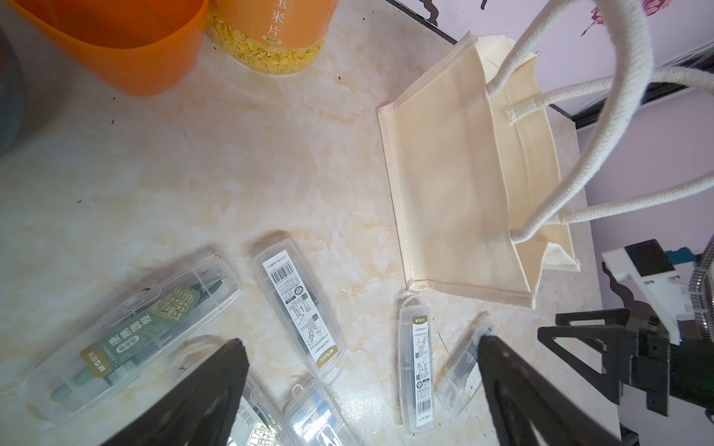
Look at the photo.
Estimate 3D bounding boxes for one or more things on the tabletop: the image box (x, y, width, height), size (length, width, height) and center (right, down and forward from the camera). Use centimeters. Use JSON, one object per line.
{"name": "clear plastic case", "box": [398, 295, 36, 139], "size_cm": [13.7, 3.9, 1.9], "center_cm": [6.7, 15.5, 30.6]}

